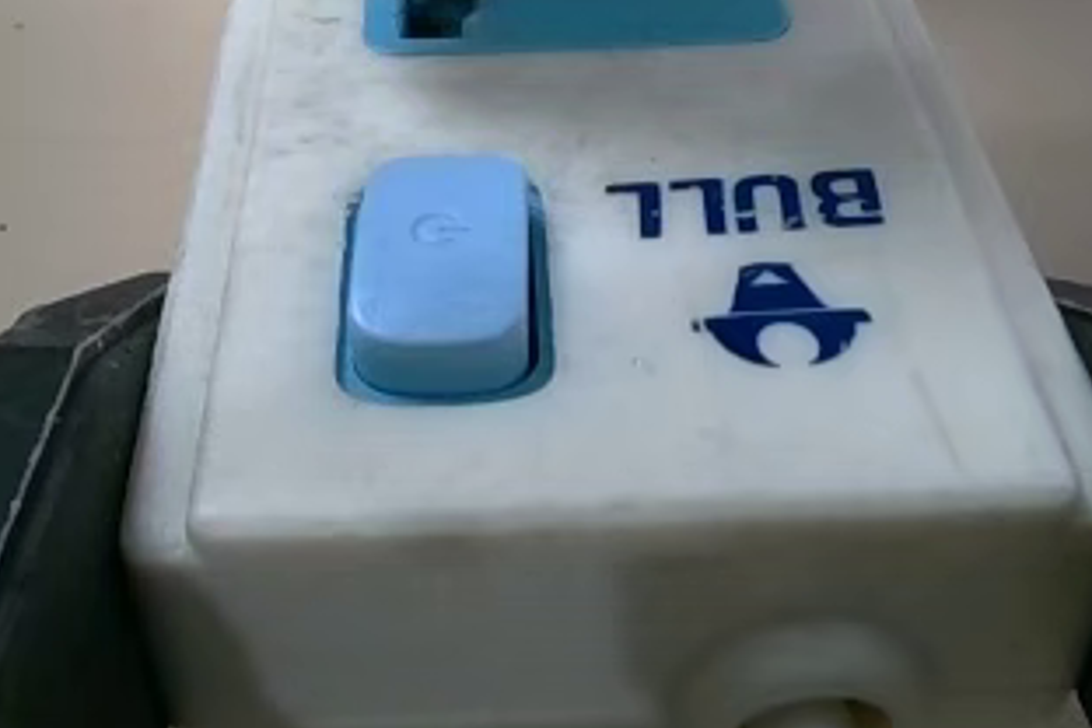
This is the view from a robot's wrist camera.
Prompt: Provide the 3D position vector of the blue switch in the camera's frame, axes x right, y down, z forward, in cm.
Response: (-0.2, 0.5, 7.8)

